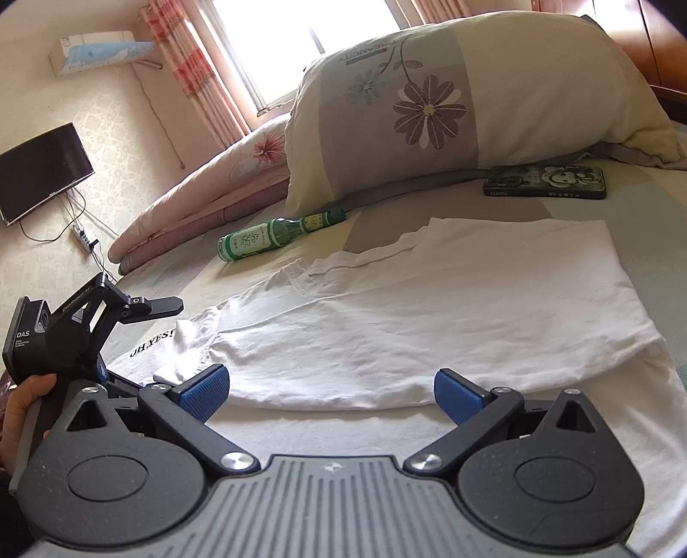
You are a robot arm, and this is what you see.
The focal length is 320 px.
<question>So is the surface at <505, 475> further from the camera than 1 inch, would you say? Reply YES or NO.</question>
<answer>YES.</answer>
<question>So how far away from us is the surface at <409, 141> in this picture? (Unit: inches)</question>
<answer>15.6</answer>
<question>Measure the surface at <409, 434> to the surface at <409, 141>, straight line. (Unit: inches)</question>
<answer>14.9</answer>
